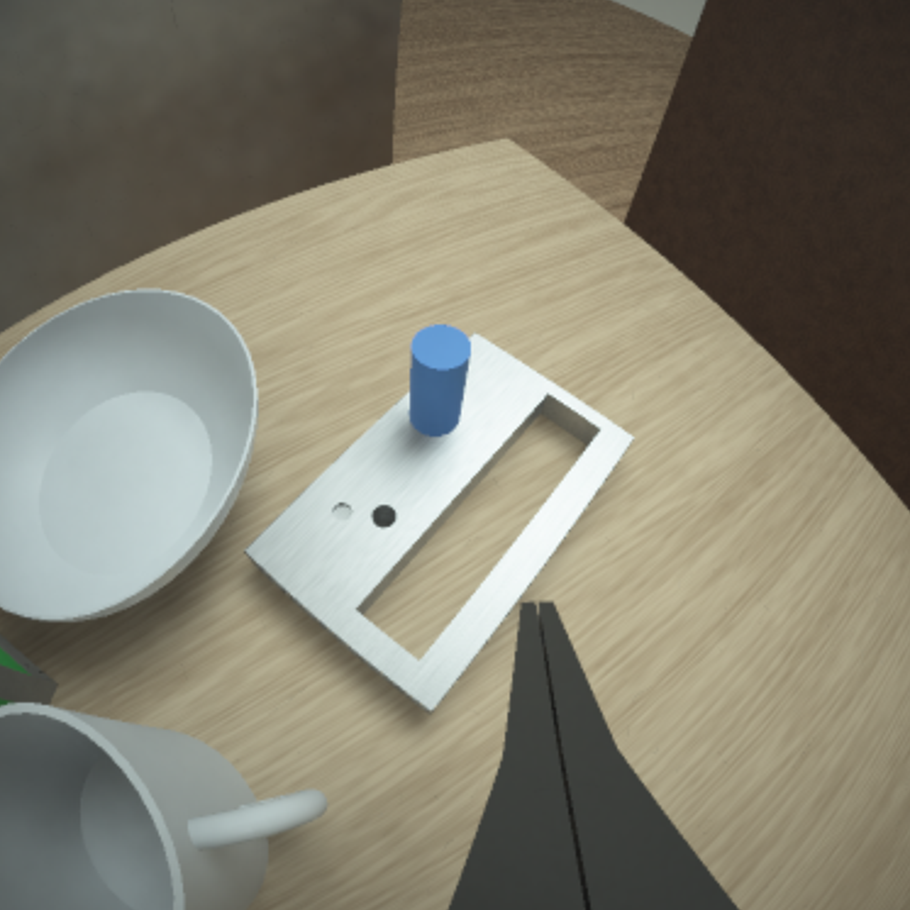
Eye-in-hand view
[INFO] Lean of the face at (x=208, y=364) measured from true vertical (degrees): 41
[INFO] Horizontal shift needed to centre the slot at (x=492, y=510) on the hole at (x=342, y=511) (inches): 2.6
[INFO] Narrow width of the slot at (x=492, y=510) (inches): 1.3
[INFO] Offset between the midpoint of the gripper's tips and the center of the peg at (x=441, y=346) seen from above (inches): 4.8
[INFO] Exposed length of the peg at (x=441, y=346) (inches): 1.9
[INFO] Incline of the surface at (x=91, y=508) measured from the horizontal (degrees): 0
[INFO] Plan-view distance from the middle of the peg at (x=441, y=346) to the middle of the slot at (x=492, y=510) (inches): 2.2
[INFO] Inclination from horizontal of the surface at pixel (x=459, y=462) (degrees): 0
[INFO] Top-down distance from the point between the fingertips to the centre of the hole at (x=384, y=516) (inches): 3.1
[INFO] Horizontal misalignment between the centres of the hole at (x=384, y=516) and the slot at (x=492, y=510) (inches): 1.9
